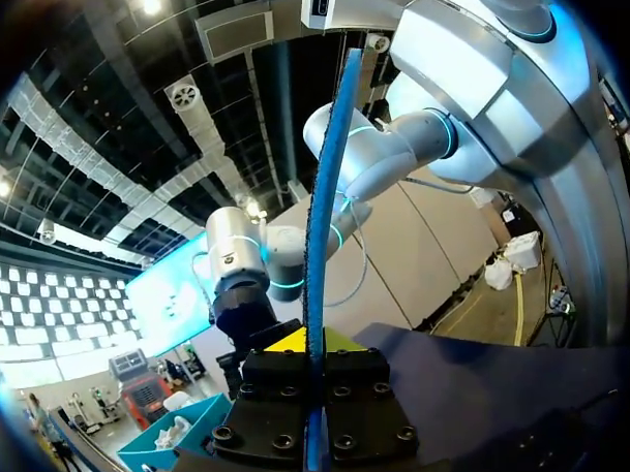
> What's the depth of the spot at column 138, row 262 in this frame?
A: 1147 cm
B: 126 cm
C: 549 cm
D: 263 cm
C
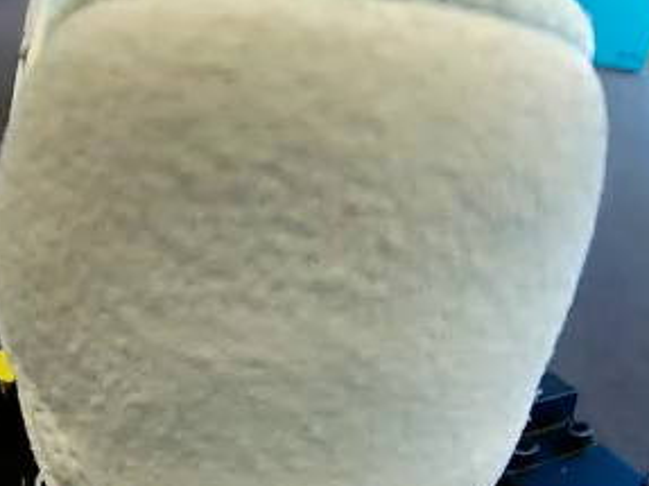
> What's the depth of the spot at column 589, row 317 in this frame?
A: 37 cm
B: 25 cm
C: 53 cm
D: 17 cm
D
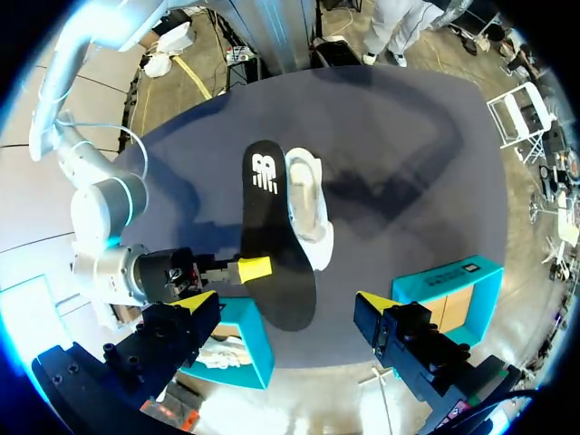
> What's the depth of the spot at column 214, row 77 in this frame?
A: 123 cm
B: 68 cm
A
